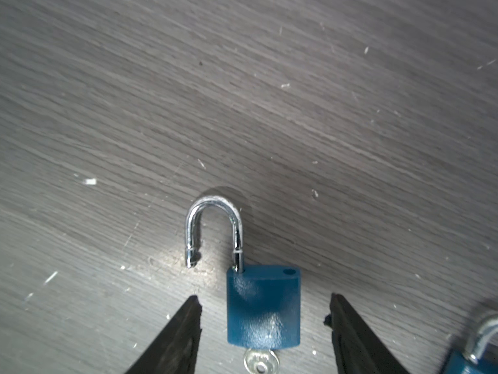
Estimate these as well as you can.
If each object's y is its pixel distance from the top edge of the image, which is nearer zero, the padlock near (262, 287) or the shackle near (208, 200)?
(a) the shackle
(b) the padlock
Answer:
a
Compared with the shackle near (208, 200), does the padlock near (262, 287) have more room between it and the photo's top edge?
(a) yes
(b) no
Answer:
a
